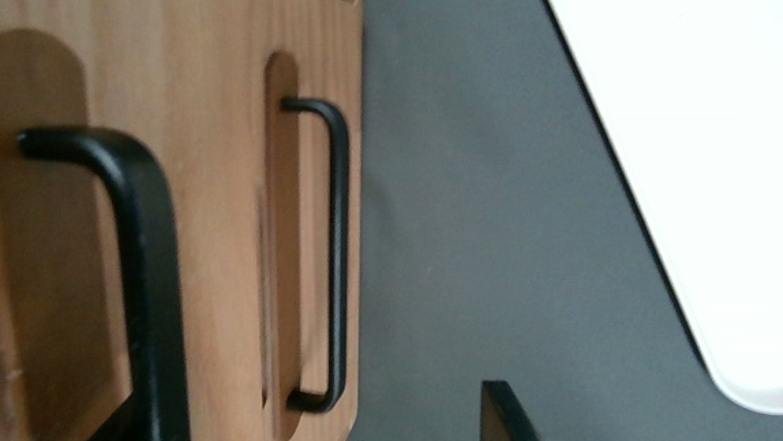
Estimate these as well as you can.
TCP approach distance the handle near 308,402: 12.4 centimetres
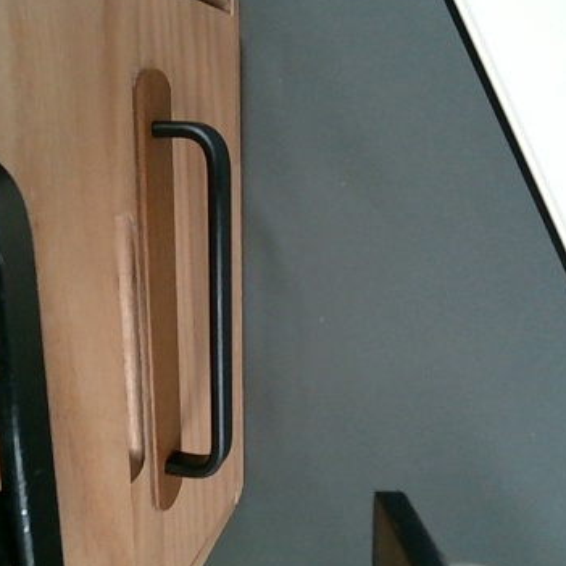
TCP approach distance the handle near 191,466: 14.2 centimetres
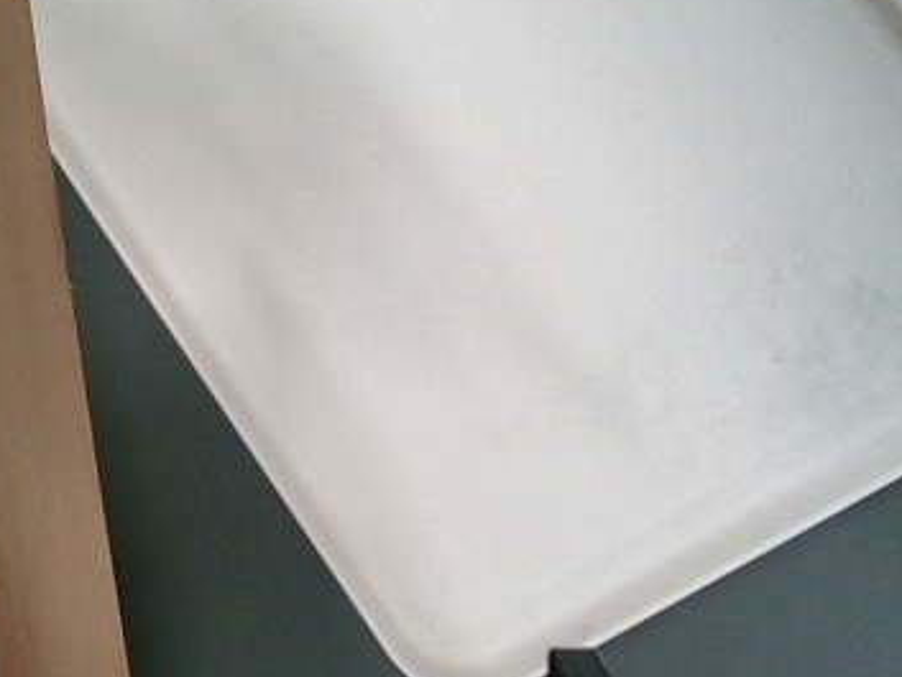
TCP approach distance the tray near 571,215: 20.3 centimetres
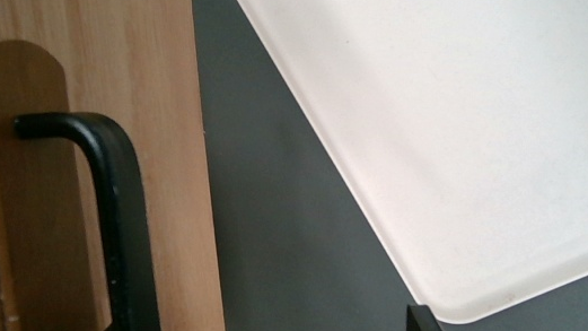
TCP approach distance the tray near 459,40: 19.5 centimetres
